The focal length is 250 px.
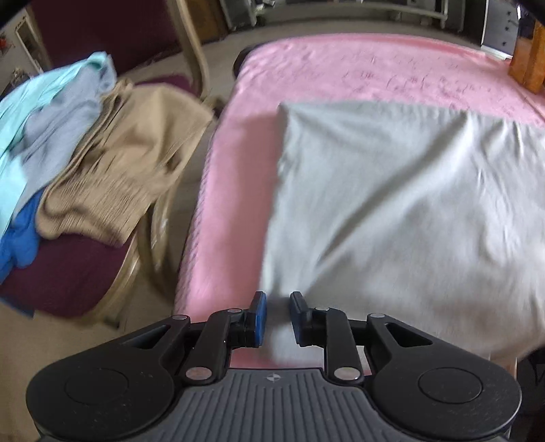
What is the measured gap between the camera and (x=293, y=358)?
5.64 inches

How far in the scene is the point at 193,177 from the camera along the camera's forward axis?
245mm

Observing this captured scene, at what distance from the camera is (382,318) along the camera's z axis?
0.090 m

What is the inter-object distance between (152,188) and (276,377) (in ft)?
0.612

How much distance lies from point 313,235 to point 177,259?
134 millimetres

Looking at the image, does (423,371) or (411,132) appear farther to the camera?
(411,132)

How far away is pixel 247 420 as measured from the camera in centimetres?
4.4

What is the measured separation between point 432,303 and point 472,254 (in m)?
0.053

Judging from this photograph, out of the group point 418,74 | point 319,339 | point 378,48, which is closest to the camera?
point 319,339

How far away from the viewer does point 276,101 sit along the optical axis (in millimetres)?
280

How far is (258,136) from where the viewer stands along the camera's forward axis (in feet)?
0.829

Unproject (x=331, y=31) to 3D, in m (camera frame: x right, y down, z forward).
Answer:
(0.399, -1.470, 1.297)

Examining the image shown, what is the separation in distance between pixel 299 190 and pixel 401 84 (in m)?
0.242

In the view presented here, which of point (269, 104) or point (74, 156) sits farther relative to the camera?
point (269, 104)

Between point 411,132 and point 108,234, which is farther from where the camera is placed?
point 411,132

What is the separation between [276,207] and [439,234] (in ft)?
0.415

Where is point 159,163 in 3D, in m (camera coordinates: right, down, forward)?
(-0.104, -0.071, 0.206)

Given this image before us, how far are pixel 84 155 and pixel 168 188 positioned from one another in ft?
0.343

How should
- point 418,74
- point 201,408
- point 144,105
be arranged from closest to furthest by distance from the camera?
point 201,408
point 144,105
point 418,74

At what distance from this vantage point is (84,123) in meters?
0.187

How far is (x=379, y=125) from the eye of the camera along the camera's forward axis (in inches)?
8.85

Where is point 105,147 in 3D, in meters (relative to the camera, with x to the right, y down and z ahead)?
(-0.158, -0.087, 0.187)

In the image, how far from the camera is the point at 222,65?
124.6 cm
